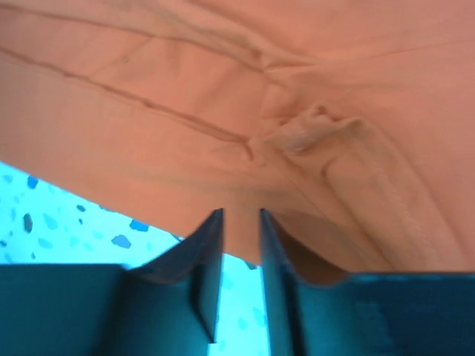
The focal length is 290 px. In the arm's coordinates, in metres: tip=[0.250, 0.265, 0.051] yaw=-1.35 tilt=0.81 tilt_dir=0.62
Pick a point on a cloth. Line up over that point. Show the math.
Cloth: at (319, 113)
Spot straight below the gripper: (263, 202)
Gap right in the picture ≈ 0.034 m
Gap up in the picture ≈ 0.054 m
Picture right, in the arm's axes = (cos(yaw), sin(yaw)) = (cos(-1.35), sin(-1.35)) = (0.219, -0.976)
Picture up, in the arm's axes = (-sin(yaw), cos(yaw)) = (0.976, 0.219)
Move = gap right × picture right + gap up × picture up = 0.034 × (0.219, -0.976) + 0.054 × (0.976, 0.219) = (0.060, -0.021) m
Target = tip + move = (0.250, 0.265) + (0.060, -0.021) = (0.310, 0.244) m
Length of the move = √(0.060² + (-0.021)²) = 0.064 m
Lined up to begin with (within 0.02 m)? 0.064 ≥ 0.02, so no
